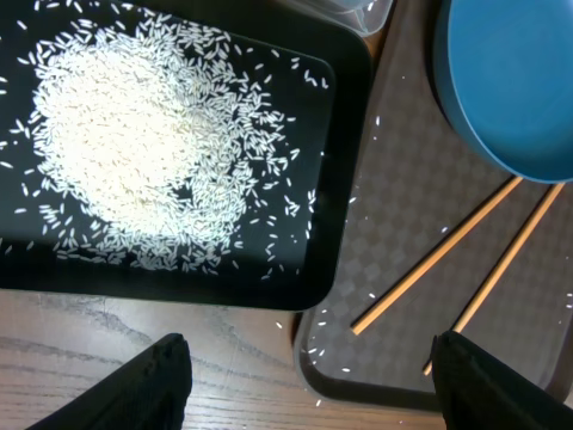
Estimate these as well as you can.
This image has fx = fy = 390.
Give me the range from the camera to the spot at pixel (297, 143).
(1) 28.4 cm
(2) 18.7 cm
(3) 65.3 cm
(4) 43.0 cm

(1)

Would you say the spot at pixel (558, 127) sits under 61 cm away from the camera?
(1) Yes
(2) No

(1)

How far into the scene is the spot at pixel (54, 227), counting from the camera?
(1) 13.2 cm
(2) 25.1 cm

(2)

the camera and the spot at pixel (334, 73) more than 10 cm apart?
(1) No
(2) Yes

(2)

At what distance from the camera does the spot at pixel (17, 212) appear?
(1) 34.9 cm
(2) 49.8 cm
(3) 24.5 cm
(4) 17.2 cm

(3)

